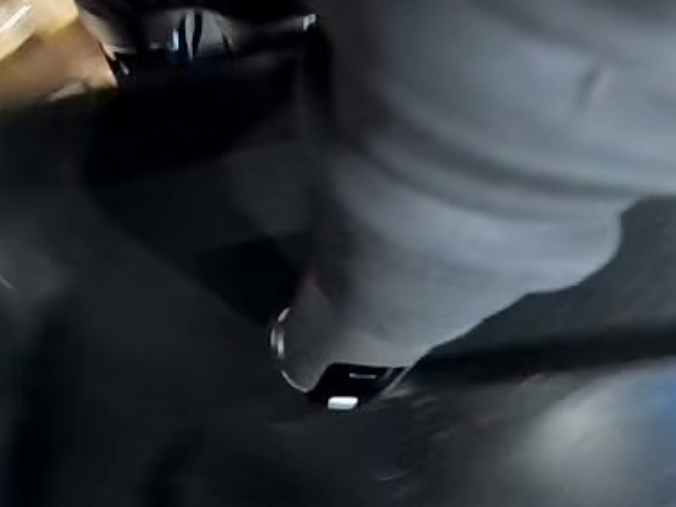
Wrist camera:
camera to pixel (396, 240) distance pls
(in centimetres) A rough figure will do. Write numbers in words. Seven centimetres.
distance camera pixel (462, 170)
(in centimetres) A rough figure will do. Write numbers in words. Six centimetres.
Could you estimate how far pixel (568, 225) is from the camera (centimetres)? A rough figure will do. Write numbers in words. Seven centimetres.
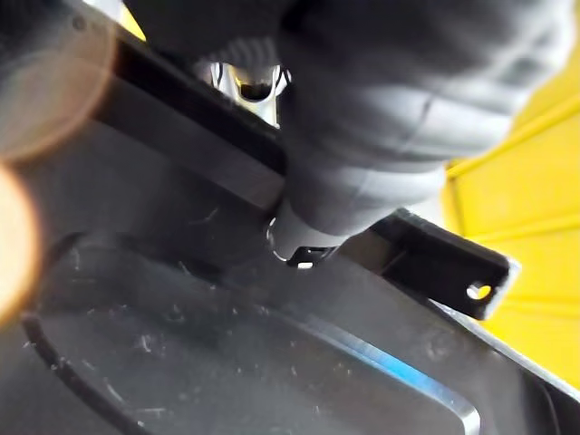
camera to pixel (80, 132) distance pls
(in centimetres) A rough figure will do. Write numbers in words. Thirteen centimetres.
distance camera pixel (111, 295)
(in centimetres) A rough figure will do. Write numbers in words. Thirteen centimetres.
Could you estimate how far pixel (52, 413) is from the camera (centimetres)? A rough figure will do. Write numbers in words. Thirteen centimetres.
